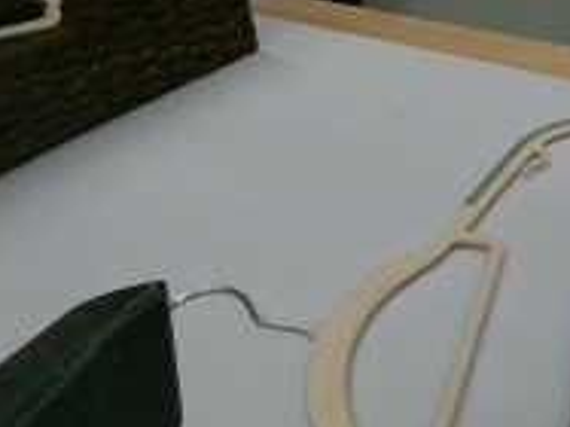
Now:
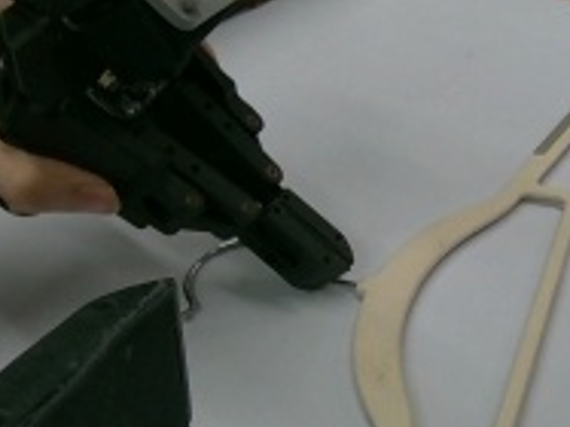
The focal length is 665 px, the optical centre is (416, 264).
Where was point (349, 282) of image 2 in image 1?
[300, 325]
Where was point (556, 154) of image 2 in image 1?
[483, 204]
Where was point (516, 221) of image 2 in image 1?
[448, 265]
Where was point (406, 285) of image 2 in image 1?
[350, 326]
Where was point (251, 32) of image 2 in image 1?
[203, 99]
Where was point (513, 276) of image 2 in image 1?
[444, 313]
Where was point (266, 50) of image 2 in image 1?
[217, 117]
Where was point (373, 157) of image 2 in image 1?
[319, 212]
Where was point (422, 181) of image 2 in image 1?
[363, 232]
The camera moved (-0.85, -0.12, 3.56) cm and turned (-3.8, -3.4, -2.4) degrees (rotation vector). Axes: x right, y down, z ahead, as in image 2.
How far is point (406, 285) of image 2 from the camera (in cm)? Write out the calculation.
Same point in image 1: (350, 326)
Lens distortion: small
With the camera's turn undone = (350, 326) rotated by (3.8, 3.4, 2.4) degrees = (388, 280)
Disparity in x = 388 − 406 = -18 px
Pixels from centre = 388 − 416 = -28 px
Depth = (focal length × move right − pixels from centre × move ahead) / disparity = (665 × (-0.85) − (-28) × 3.56) / (-18) = (-565.25 − (-99.68)) / (-18) = -465.57 / (-18) = 25.9 cm
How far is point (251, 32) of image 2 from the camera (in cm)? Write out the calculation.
Same point in image 1: (203, 99)
Lens distortion: small
With the camera's turn undone = (203, 99) rotated by (3.8, 3.4, 2.4) degrees = (250, 47)
Disparity in y = 47 − 32 = 15 px
Pixels from centre = 47 − 264 = -217 px
Depth = (focal length × move down − pixels from centre × move ahead) / disparity = (665 × (-0.12) − (-217) × 3.56) / 15 = (-79.8 − (-772.52)) / 15 = 692.72 / 15 = 46.2 cm
